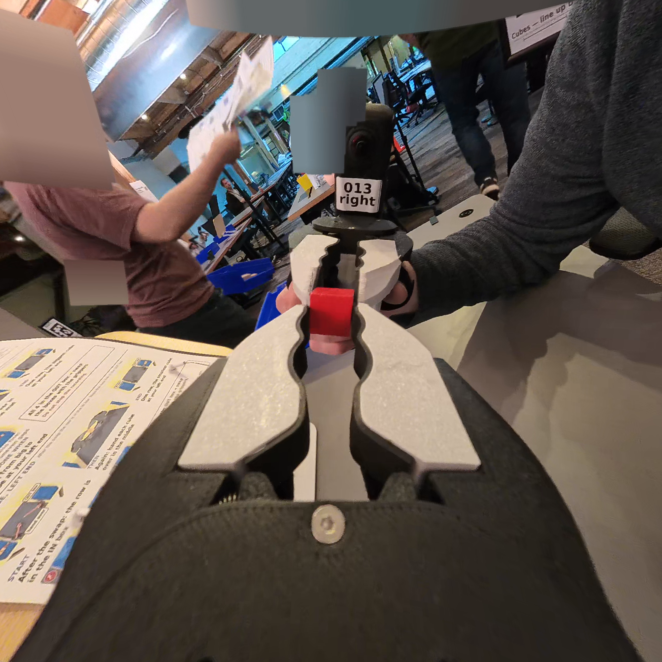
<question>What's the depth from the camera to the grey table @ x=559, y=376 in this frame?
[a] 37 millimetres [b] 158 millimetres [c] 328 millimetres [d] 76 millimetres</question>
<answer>c</answer>
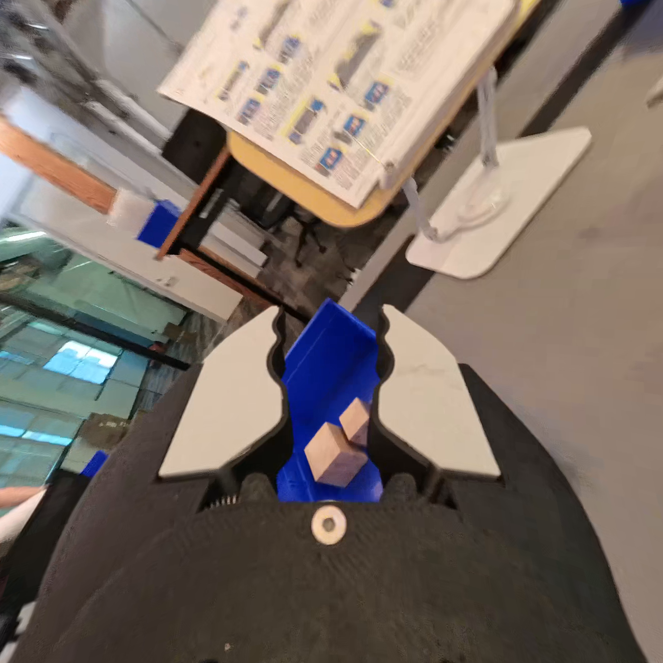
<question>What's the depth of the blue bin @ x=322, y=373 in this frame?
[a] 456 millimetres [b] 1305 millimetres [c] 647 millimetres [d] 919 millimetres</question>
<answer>a</answer>
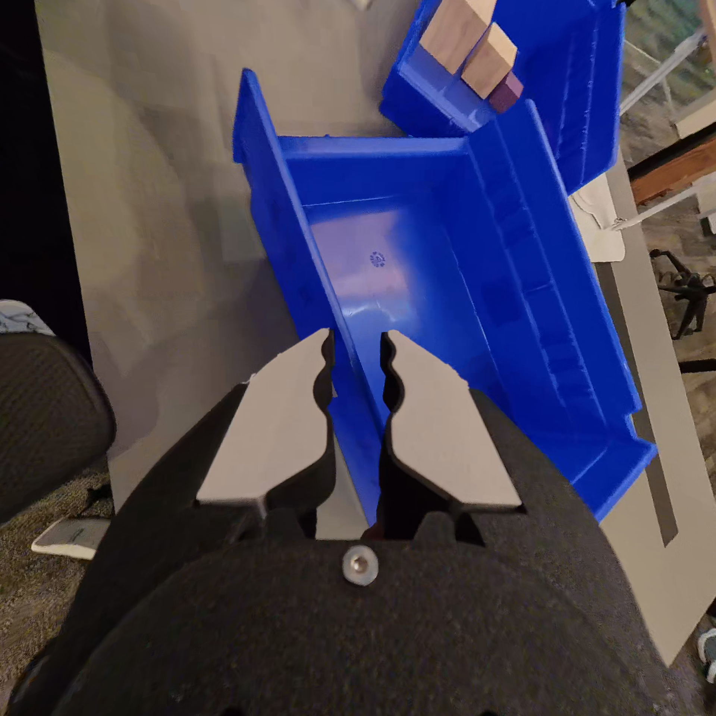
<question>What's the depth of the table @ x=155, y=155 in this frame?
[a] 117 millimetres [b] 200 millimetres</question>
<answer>b</answer>
